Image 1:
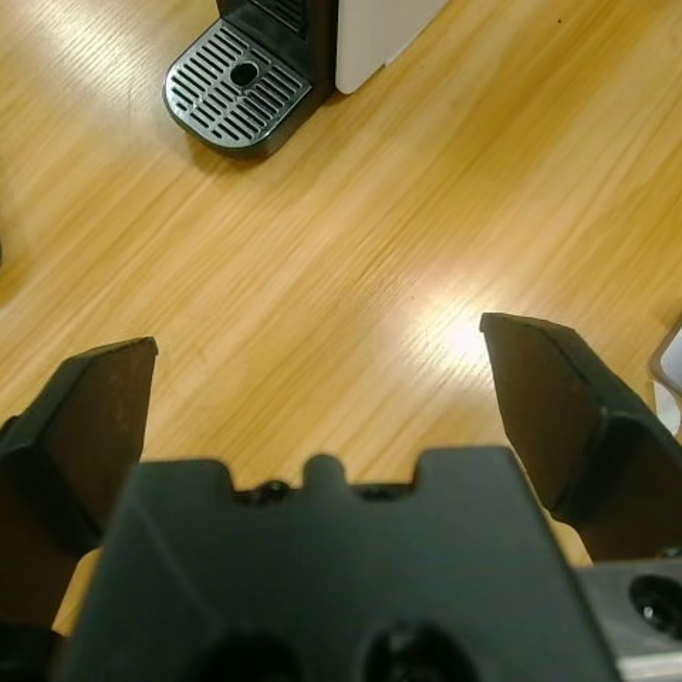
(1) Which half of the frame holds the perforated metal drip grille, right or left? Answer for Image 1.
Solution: Left.
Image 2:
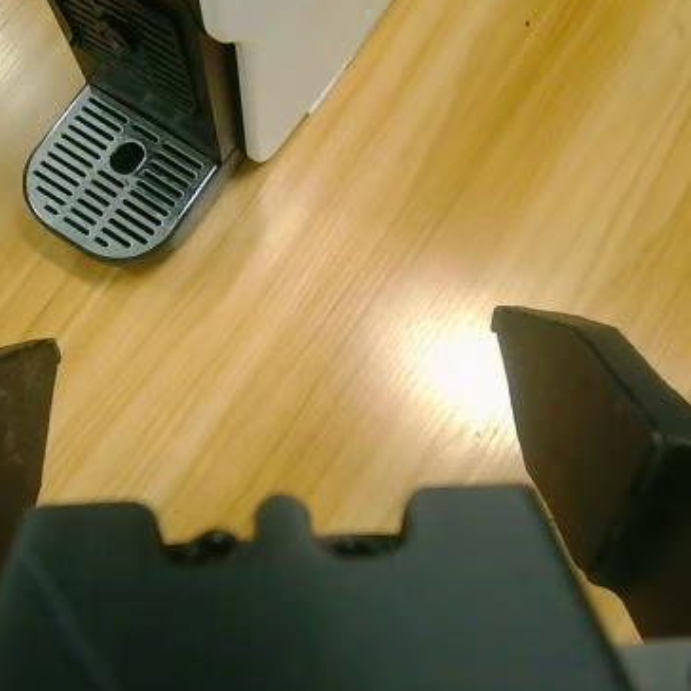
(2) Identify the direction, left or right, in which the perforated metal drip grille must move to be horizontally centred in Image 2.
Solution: Right.
